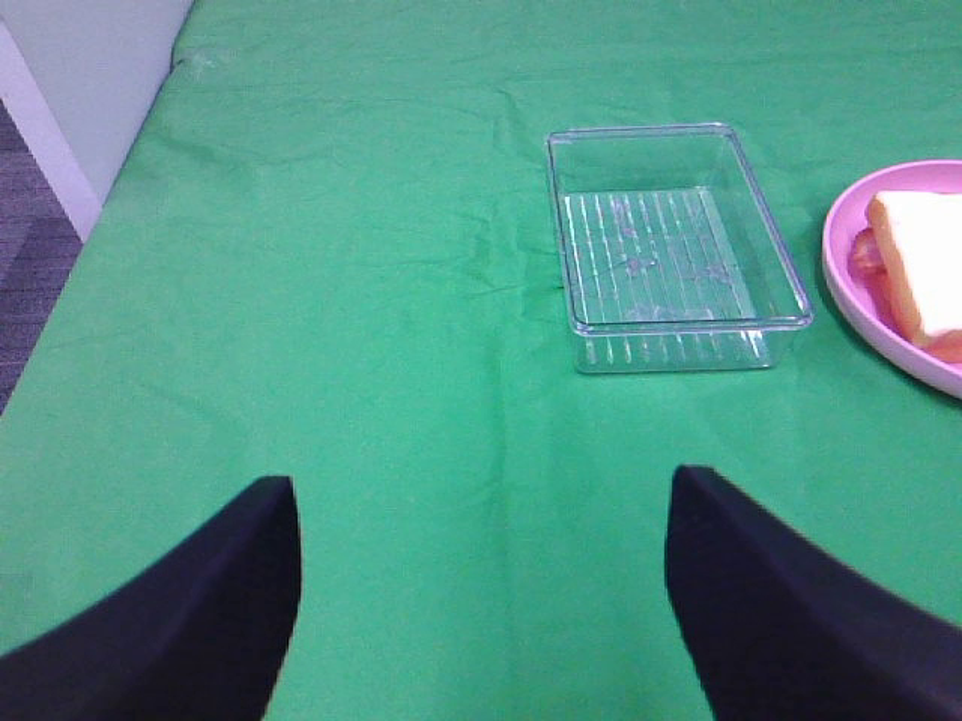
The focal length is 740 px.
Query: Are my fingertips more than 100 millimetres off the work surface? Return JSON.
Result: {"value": true}
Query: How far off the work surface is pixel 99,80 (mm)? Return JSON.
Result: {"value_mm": 59}
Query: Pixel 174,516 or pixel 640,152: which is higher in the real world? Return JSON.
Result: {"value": "pixel 640,152"}
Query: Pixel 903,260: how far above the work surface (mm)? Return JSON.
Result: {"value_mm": 39}
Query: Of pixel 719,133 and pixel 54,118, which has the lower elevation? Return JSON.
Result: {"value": "pixel 719,133"}
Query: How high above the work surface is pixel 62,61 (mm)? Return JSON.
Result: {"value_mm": 94}
